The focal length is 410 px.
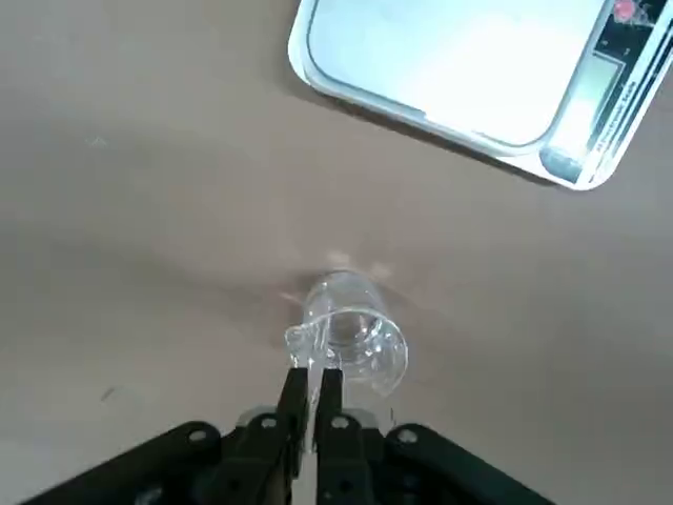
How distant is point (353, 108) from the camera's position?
247 mm

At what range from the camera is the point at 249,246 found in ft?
0.874

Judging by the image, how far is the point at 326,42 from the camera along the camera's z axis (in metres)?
0.205

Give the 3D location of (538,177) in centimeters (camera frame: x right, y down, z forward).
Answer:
(12.9, -5.2, 26.0)

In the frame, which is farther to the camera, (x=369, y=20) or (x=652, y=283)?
(x=652, y=283)

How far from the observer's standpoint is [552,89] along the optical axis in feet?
0.705

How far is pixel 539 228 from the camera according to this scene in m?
0.269

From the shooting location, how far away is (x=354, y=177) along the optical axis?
257 mm

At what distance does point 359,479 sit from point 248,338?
214 mm

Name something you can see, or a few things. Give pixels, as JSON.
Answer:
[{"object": "thin clear glass rod", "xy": [313, 381]}]

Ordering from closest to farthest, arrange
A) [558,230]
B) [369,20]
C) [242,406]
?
1. [369,20]
2. [558,230]
3. [242,406]

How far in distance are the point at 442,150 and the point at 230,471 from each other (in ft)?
0.730

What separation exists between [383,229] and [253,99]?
0.371ft

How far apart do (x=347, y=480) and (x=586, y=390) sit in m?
0.293

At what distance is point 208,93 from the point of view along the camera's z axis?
242 millimetres

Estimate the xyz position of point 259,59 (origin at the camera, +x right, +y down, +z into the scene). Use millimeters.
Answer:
(-46, -117, 238)

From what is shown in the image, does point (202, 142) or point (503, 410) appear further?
point (503, 410)

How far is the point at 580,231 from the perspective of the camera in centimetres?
27.1
